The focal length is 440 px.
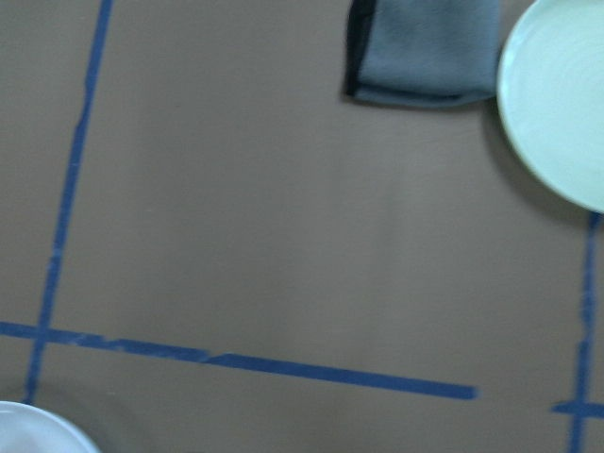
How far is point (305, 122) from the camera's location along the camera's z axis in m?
0.358

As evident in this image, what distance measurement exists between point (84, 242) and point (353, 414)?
250 millimetres

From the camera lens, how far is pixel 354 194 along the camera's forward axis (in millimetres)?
350

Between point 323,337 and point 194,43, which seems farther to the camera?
point 194,43

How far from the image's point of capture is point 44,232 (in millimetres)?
349

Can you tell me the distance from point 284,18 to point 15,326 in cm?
33.1

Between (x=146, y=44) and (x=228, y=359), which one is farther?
(x=146, y=44)

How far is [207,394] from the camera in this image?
13.18 inches

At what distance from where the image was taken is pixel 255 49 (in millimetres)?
365

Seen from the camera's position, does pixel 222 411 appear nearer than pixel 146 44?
Yes

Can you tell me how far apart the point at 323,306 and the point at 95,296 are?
179 millimetres

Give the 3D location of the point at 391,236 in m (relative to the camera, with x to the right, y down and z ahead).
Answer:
(0.070, 0.009, 0.345)

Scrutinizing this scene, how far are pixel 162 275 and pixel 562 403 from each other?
320mm

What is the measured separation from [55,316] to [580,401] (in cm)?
40.8

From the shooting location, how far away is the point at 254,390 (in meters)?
0.335

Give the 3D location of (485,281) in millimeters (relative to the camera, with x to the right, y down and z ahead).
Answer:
(142, 44, 339)

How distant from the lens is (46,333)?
341 millimetres

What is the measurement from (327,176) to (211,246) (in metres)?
0.108

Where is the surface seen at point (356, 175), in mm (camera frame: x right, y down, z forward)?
(43, -40, 352)

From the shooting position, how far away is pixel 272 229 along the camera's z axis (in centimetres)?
34.8

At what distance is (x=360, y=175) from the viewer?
0.352 meters
